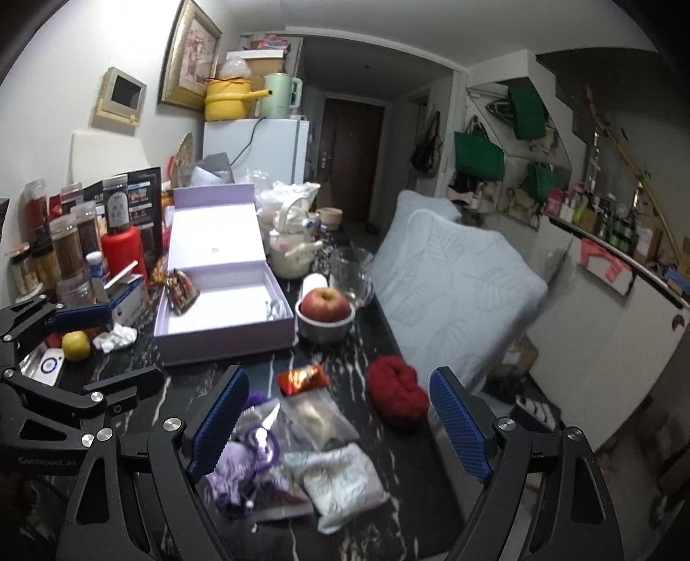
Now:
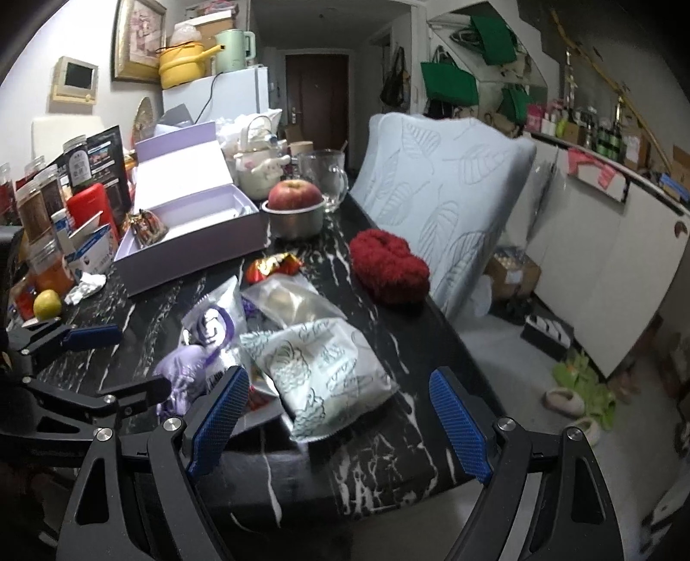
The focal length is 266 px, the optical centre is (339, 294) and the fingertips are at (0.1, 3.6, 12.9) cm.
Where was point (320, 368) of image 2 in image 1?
[340, 485]
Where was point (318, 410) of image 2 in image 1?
[338, 514]
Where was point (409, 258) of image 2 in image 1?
[415, 392]
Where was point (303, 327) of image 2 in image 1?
[332, 457]
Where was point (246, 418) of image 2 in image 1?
[284, 509]
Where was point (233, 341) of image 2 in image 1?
[279, 458]
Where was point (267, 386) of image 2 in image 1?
[302, 492]
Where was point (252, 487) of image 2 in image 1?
[280, 551]
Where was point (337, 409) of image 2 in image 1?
[349, 513]
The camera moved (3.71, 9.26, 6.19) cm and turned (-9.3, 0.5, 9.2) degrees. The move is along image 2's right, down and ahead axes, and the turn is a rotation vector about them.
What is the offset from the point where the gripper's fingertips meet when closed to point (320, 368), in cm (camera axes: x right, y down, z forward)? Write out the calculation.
In image 1: (340, 485)
Lens distortion: too large to triangulate
Depth ~ 16.3 cm
Right of the camera ~ -1.2 cm
Down from the camera ~ 4.7 cm
From the fingertips = (right, down, depth) - fingertips = (-1.2, 4.7, 16.3) - (0.1, 3.6, 12.9) = (-1.3, 1.1, 3.4) cm
Would closing now pinch that exact spot? no
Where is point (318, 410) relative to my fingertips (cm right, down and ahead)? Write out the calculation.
In image 1: (338, 514)
Lens distortion: too large to triangulate
Depth ~ 13.8 cm
Right of the camera ~ -1.2 cm
Down from the camera ~ 6.5 cm
From the fingertips = (right, down, depth) - fingertips = (-1.2, 6.5, 13.8) - (0.1, 3.6, 12.9) = (-1.3, 2.9, 0.9) cm
Would closing now pinch that exact spot? no
